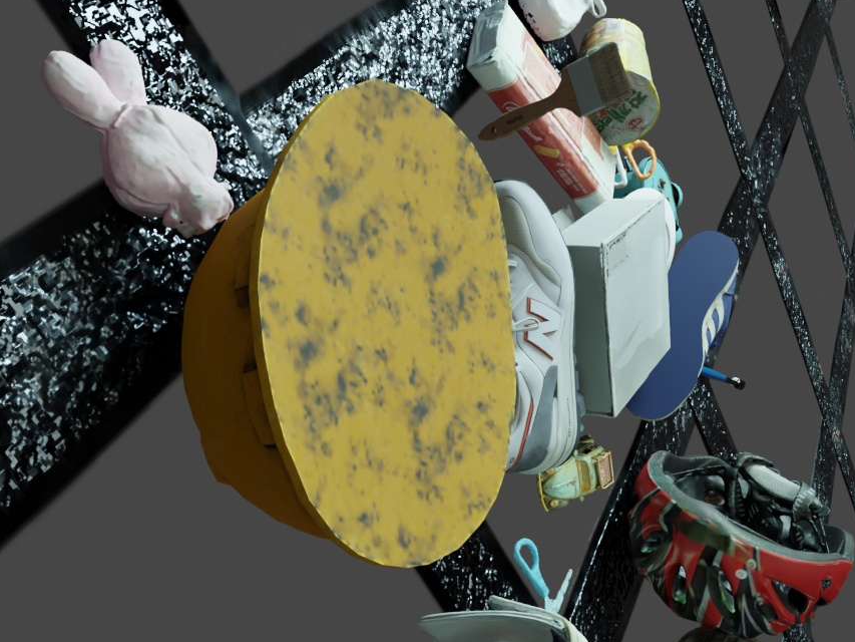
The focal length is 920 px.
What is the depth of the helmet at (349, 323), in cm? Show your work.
Opposite edges: (371, 79), (371, 564)
Real span across the view ~ 26.8 cm
Apparent span = 564 - 79 = 485 px
Depth = focal length * real span / apparent span = 920 * 26.8 / 485 = 50.8 cm
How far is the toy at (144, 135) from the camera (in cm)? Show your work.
Opposite edges: (92, 48), (203, 233)
Real span across the view ~ 11.2 cm
Apparent span = sqrt((203 - 92)**2 + (233 - 48)**2) = 216 px
Depth = focal length * real span / apparent span = 920 * 11.2 / 216 = 47.7 cm
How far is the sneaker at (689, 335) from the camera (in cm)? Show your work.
Opposite edges: (717, 231), (656, 421)
Real span across the view ~ 22.3 cm
Apparent span = sqrt((717 - 656)**2 + (421 - 231)**2) = 200 px
Depth = focal length * real span / apparent span = 920 * 22.3 / 200 = 102.6 cm
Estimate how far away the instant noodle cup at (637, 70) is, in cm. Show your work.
Opposite edges: (601, 18), (632, 142)
Real span across the view ~ 13.2 cm
Apparent span = sqrt((632 - 601)**2 + (142 - 18)**2) = 128 px
Depth = focal length * real span / apparent span = 920 * 13.2 / 128 = 94.9 cm
